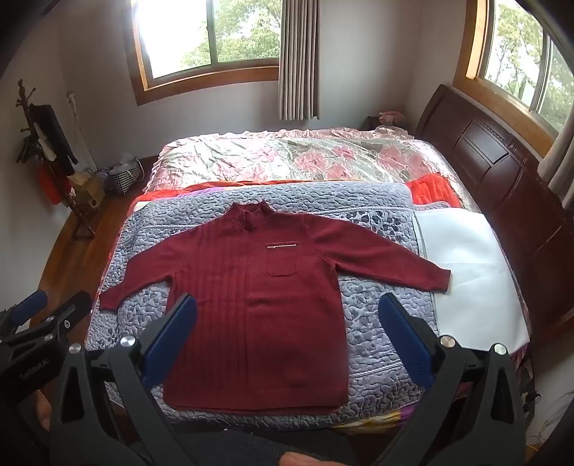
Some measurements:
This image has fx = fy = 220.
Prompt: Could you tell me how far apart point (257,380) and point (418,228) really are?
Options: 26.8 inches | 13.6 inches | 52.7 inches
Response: 26.8 inches

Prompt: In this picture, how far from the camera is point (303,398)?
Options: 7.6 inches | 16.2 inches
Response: 16.2 inches

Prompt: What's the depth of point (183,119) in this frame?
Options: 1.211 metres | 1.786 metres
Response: 1.786 metres

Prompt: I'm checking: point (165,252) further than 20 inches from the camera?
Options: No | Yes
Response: Yes

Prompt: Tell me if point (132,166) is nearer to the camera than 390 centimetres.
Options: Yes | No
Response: Yes

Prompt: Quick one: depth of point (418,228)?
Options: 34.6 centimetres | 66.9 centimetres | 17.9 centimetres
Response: 66.9 centimetres

